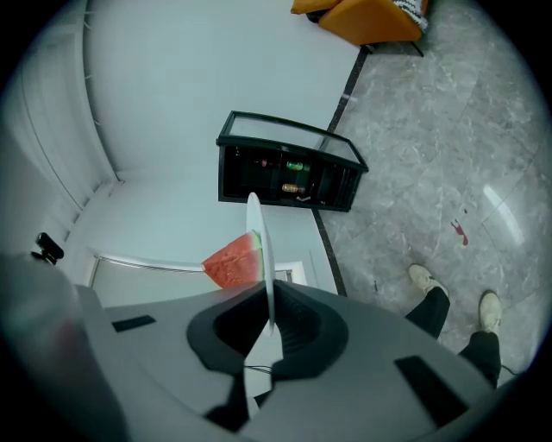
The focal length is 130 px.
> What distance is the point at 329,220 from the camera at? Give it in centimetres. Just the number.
130.4
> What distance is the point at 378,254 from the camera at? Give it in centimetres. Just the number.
75.3
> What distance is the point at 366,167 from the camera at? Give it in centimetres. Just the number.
80.0
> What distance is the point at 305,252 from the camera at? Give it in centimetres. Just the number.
114.3
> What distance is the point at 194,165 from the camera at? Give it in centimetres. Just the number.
130.3
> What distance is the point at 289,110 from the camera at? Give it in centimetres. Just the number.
99.6
